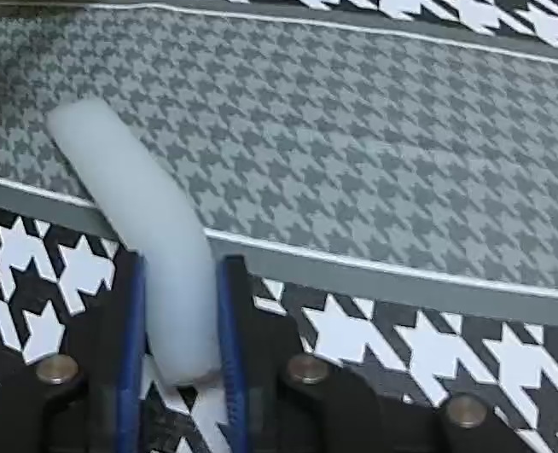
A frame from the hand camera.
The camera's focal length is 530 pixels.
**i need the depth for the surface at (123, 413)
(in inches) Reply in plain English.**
It's roughly 2.9 inches from the lens.

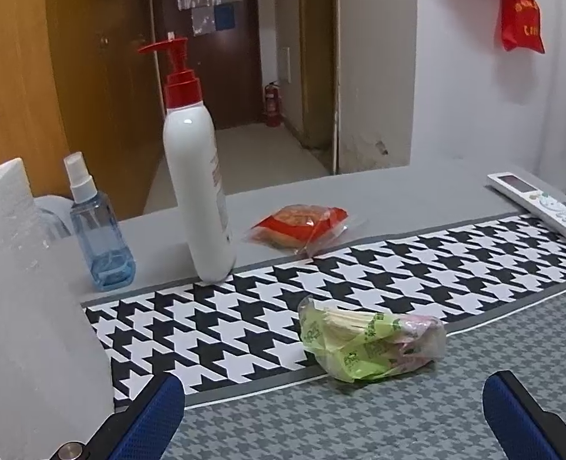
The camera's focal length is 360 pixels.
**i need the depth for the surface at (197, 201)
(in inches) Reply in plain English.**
It's roughly 10.6 inches from the lens.

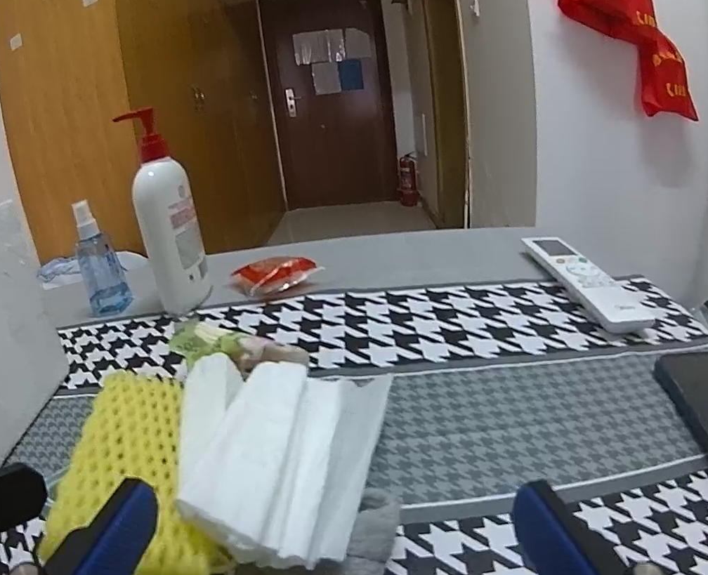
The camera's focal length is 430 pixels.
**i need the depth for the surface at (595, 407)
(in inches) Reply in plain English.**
It's roughly 8.7 inches from the lens.

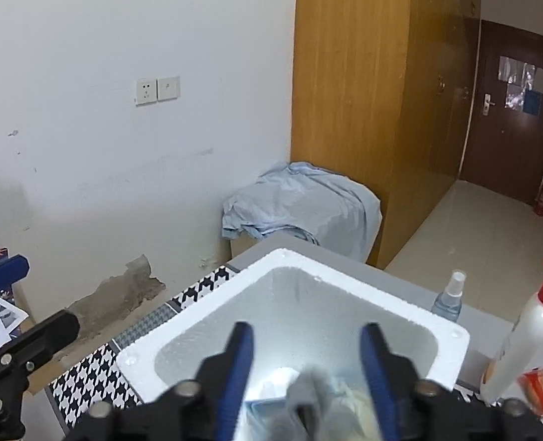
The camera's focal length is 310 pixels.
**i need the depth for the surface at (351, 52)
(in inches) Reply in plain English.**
It's roughly 47.1 inches from the lens.

